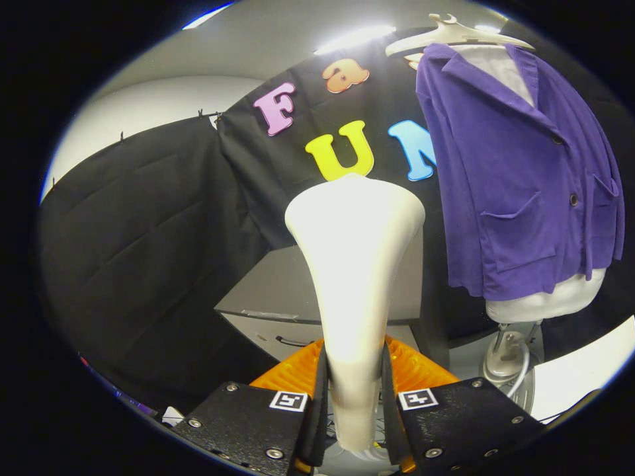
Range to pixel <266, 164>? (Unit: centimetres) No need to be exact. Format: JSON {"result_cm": 108}
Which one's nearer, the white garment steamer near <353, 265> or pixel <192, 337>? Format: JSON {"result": "white garment steamer near <353, 265>"}
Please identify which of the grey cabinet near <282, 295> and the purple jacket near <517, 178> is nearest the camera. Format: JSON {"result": "purple jacket"}
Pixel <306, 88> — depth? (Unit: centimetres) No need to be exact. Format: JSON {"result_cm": 84}
